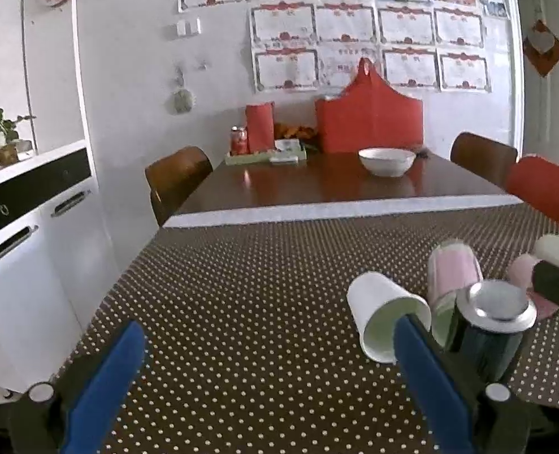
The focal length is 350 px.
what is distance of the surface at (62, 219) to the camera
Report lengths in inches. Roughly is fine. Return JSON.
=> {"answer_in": 50}
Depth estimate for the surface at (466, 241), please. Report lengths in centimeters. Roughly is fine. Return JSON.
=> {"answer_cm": 53}
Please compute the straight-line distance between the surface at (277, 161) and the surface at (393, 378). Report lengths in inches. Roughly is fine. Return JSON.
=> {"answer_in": 38}
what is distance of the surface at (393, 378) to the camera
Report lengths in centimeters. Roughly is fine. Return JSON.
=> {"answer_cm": 29}
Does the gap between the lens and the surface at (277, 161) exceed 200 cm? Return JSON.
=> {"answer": false}
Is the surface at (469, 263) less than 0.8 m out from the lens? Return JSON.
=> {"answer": true}
